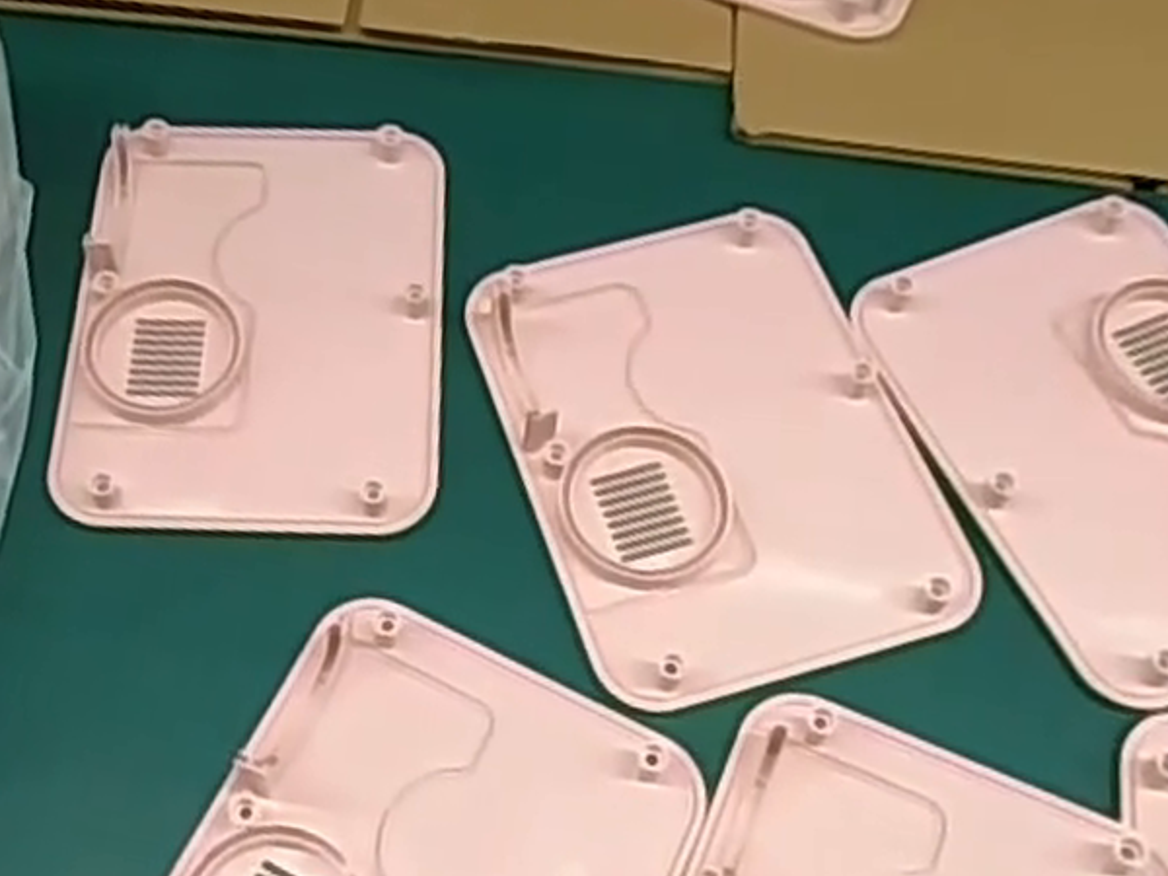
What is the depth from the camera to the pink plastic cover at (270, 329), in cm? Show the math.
Edge pixels: (244, 128), (244, 532)
Actual span across the view ≈ 10.8 cm
Span in pixels = 532 − 128 = 404 px
Focal length ≈ 1520 px
Depth = focal length × actual span ÷ span in pixels = 1520 × 10.8 ÷ 404 = 40.6 cm
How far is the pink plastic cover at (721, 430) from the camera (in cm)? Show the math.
Edge pixels: (643, 235), (806, 674)
Actual span across the view ≈ 11.8 cm
Span in pixels = √((806 − 643)² + (674 − 235)²) = 468 px
Depth = focal length × actual span ÷ span in pixels = 1520 × 11.8 ÷ 468 = 38.3 cm
